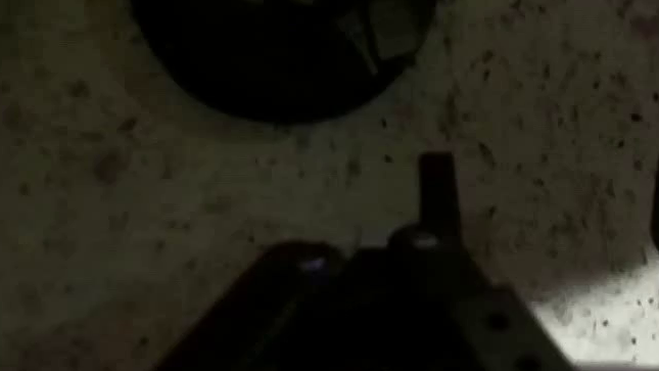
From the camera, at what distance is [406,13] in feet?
0.581

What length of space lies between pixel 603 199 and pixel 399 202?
0.055 m

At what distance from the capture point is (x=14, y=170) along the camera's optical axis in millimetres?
218

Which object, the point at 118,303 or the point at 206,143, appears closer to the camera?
the point at 206,143

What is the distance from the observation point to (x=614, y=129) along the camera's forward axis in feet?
0.617

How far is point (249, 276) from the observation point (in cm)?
11.8

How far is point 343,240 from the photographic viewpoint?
0.688ft

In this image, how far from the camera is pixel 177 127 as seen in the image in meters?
0.206

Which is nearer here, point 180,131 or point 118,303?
point 180,131

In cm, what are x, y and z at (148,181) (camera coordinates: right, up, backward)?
(-4.9, 0.2, -21.3)

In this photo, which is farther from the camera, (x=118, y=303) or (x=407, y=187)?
(x=118, y=303)

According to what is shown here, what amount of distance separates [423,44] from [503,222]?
5.5cm

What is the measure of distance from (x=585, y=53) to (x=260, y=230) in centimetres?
10.0

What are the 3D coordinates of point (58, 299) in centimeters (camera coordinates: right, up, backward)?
(-7.7, -3.2, -22.9)

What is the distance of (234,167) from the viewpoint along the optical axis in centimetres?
20.8

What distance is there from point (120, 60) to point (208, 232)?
0.052 meters

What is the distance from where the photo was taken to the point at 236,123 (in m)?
0.203

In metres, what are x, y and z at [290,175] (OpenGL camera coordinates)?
(-0.010, 0.003, -0.206)

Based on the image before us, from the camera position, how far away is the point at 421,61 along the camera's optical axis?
0.623 ft

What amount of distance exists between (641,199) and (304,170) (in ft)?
0.297

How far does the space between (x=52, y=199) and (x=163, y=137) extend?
3.8cm
